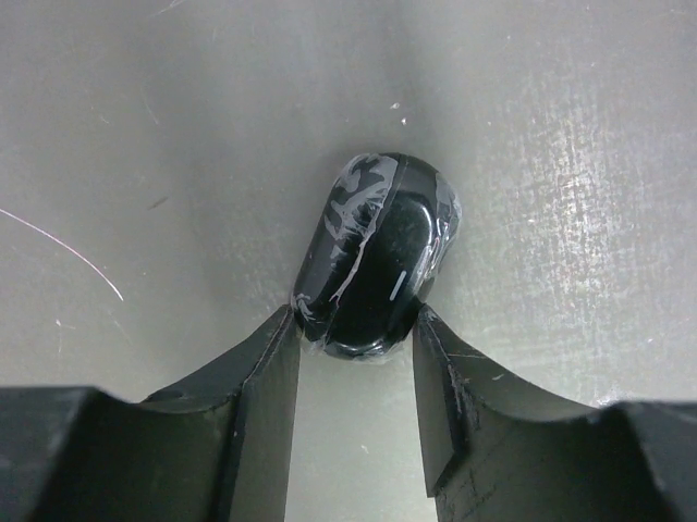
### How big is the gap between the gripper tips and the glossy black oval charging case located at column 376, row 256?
Estimated at 1.4 in.

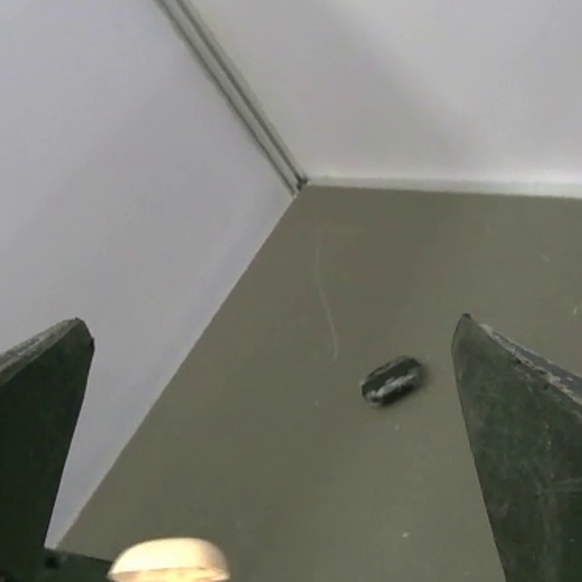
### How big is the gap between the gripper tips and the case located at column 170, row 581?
Estimated at 6.4 in.

